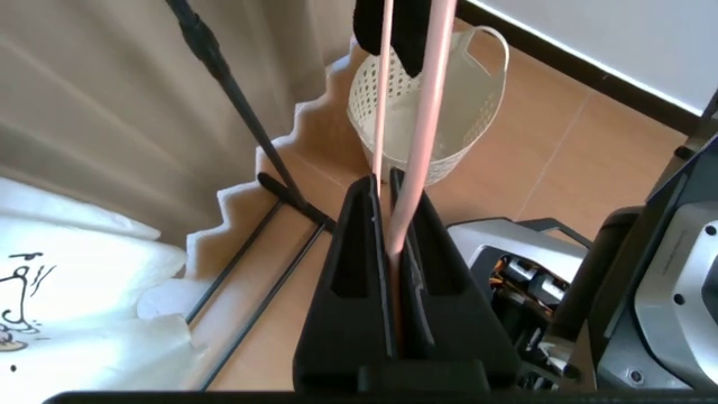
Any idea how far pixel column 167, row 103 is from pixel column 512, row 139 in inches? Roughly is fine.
roughly 42 inches
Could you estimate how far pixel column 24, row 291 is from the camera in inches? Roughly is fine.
roughly 20 inches
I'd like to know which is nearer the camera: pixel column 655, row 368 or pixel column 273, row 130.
pixel column 655, row 368
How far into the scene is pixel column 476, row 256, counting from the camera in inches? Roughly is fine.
roughly 37 inches
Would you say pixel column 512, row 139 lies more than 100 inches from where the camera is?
no
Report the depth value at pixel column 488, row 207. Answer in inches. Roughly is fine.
roughly 47 inches
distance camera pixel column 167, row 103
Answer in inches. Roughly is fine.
roughly 29 inches
